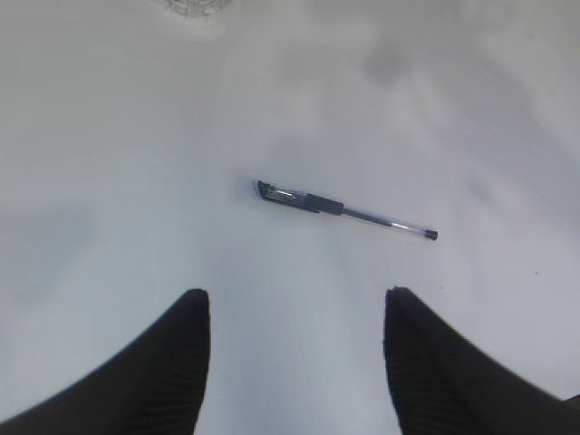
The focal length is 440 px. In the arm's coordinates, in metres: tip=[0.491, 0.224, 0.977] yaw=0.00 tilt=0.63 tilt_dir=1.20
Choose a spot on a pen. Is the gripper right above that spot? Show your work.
Pen: pixel (344, 208)
Where the gripper would land: (221, 305)
Error right in the picture: about 0.092 m
Error up in the picture: about 0.074 m
Picture right, in the arm's axes = (cos(yaw), sin(yaw)) = (cos(0.00), sin(0.00)) = (1.000, 0.000)
Picture up, in the arm's axes = (-sin(yaw), cos(yaw)) = (0.000, 1.000)
Move = error right * picture right + error up * picture up = 0.092 * (1.000, 0.000) + 0.074 * (0.000, 1.000) = (0.092, 0.074) m
Target = tip + move = (0.491, 0.224) + (0.092, 0.074) = (0.583, 0.298) m
Distance to move = sqrt(0.092^2 + 0.074^2) = 0.118 m
Lined up (within 0.02 m)? 0.118 >= 0.02, so no
